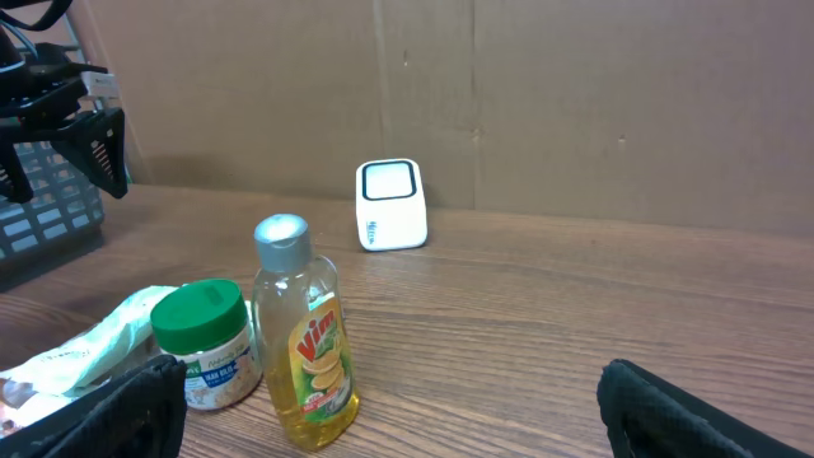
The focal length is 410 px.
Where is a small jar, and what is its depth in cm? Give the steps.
Pixel: (199, 318)
Edge pixels: (188, 285), (228, 405)
Span in pixels = √((228 - 188)² + (405 - 285)²) = 126 px
Real span ≈ 10.0 cm
Distance = focal length × real span / span in pixels = 410 × 10.0 / 126 = 32.5 cm
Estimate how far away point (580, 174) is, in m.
0.57
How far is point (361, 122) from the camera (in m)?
0.66
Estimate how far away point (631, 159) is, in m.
0.54
